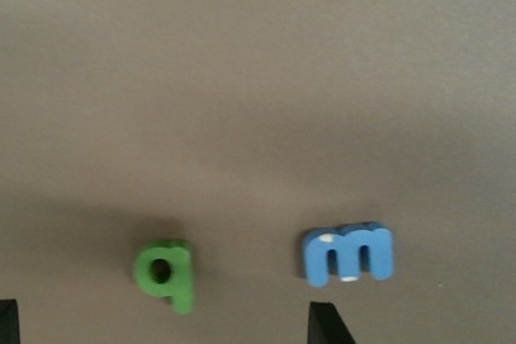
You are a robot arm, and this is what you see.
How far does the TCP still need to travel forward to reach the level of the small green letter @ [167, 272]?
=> 5.5 centimeters
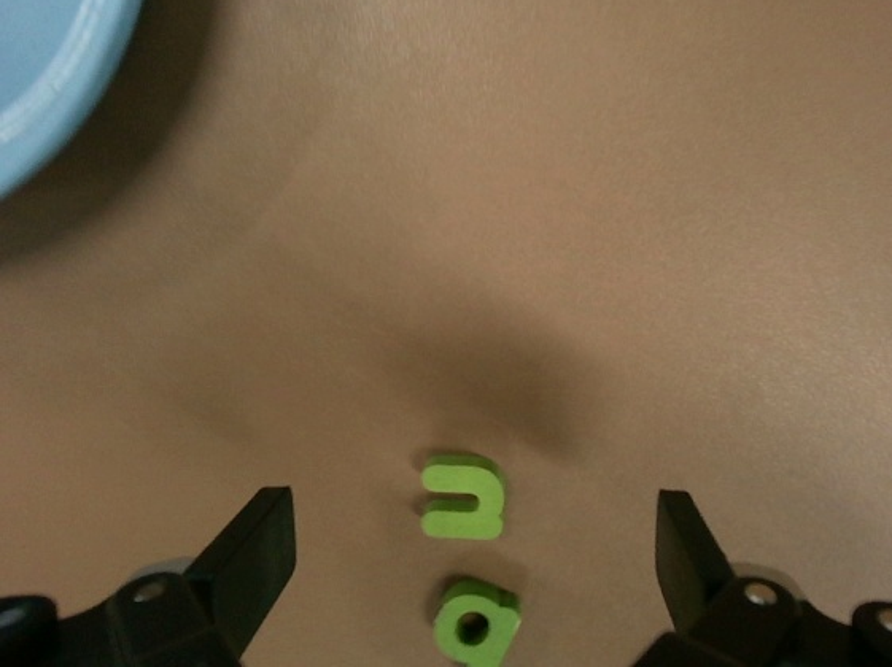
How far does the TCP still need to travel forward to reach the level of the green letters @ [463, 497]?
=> 2.4 centimeters
